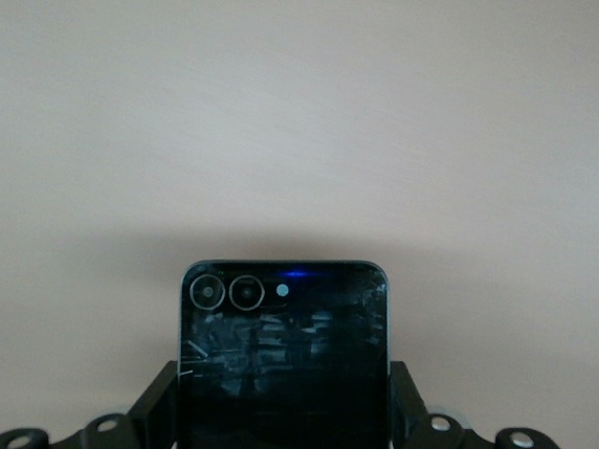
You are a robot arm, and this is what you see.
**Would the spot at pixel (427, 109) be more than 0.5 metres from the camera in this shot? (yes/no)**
no

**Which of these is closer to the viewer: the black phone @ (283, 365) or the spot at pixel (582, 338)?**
the black phone @ (283, 365)

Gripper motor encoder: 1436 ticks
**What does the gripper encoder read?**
The gripper motor encoder reads 1436 ticks.

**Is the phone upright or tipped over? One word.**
Upright

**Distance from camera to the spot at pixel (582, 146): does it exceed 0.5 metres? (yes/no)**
no

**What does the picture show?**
A glossy black phone stands upright between two black gripper fingers in front of a plain pale surface.

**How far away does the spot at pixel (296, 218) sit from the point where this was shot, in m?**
around 0.232 metres

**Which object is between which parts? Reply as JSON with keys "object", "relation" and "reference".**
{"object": "phone", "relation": "between", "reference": "gripper fingers"}

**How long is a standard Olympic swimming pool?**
An Olympic swimming pool is 50 metres long.

